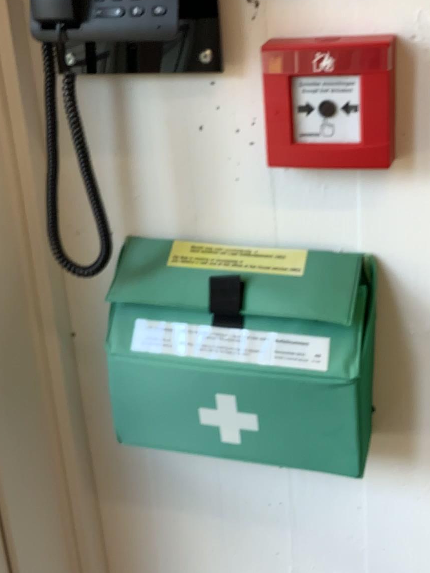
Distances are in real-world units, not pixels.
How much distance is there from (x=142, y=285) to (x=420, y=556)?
513 mm

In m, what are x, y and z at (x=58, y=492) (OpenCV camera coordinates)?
(-0.22, 0.28, 1.15)

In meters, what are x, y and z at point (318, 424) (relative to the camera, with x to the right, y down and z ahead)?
(0.12, 0.15, 0.92)

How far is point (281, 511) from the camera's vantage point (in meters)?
1.12

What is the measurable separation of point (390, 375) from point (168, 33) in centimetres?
48

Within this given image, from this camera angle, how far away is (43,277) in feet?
3.43

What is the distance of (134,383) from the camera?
0.97 metres

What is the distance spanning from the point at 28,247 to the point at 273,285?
1.05ft

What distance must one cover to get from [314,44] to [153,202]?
28 cm

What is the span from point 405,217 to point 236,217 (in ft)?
0.64

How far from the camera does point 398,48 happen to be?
2.65ft

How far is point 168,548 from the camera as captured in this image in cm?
122

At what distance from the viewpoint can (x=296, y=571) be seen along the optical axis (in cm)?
116

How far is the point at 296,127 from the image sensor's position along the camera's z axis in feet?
2.78

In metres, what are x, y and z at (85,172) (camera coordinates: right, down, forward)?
(-0.15, -0.13, 0.92)

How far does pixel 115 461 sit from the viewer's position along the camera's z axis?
1.17 meters

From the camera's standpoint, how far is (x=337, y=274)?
891 millimetres
